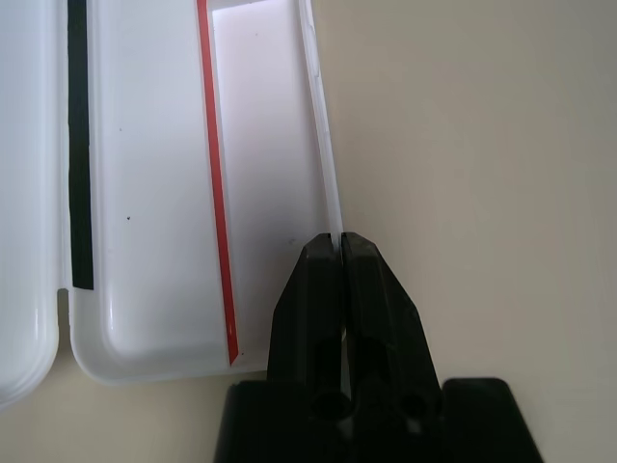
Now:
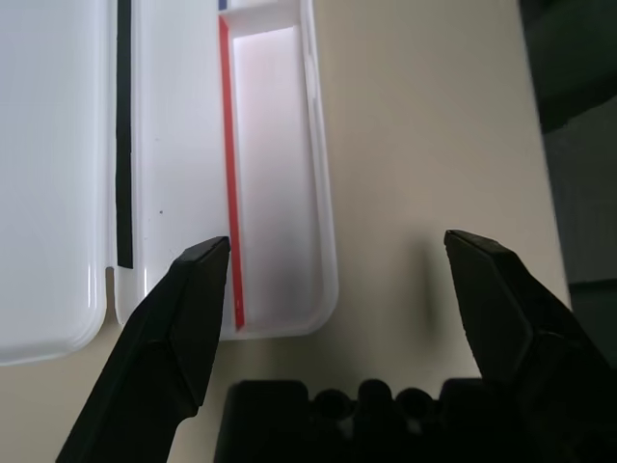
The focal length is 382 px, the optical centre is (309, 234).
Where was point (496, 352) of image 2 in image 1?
on the gripper
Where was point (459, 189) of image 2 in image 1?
out of view
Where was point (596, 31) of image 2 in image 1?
out of view
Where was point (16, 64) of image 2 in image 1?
out of view
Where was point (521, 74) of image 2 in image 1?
out of view
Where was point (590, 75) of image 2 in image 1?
out of view
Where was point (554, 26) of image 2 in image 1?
out of view
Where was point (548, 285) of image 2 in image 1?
out of view
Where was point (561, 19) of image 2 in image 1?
out of view
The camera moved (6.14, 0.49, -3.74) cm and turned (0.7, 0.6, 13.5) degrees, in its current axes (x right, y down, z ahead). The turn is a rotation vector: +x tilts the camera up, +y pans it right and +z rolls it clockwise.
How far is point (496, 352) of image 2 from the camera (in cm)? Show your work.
In image 1: it moves with the camera, so can't triangulate
Depth ≈ 9.0 cm
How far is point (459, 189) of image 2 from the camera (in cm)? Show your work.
In image 1: out of view, so can't triangulate
Depth ≈ 15.1 cm
